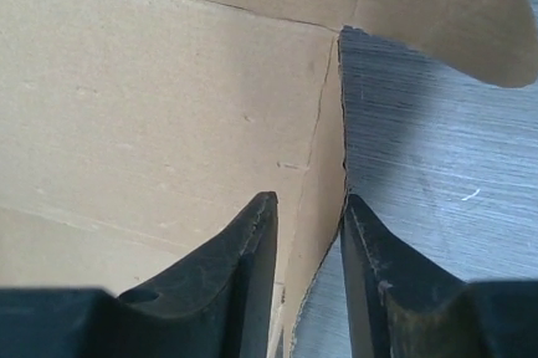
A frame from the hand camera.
After a 20cm push forward along its pointing axis, is the end effector still shy of the cardboard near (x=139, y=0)?
nope
Work out how far left or right the cardboard is from the claw. In cm, please.
7.4 to the left
